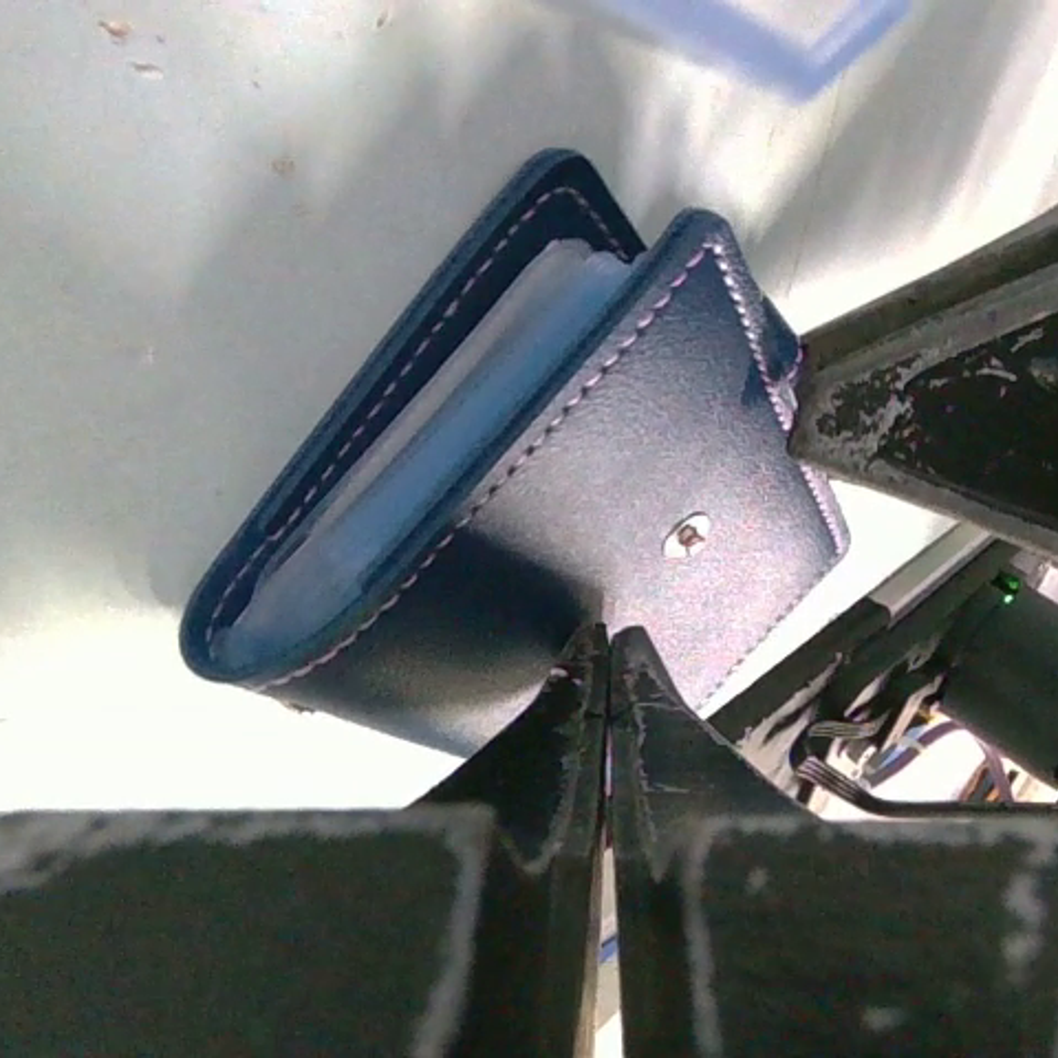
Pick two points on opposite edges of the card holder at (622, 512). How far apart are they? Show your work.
True size ≈ 7.4 cm
Edge pixels: (394, 733), (746, 270)
Apparent size = √((746 - 394)² + (733 - 270)²) = 582 px
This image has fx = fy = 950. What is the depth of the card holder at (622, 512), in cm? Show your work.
Depth = focal length × true size / apparent size = 950 × 7.4 / 582 = 12.1 cm
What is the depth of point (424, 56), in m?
0.094
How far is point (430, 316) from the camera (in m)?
0.108
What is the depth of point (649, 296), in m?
0.108
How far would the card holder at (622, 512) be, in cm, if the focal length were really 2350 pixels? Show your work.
Depth = focal length × true size / apparent size = 2350 × 7.4 / 582 = 29.9 cm
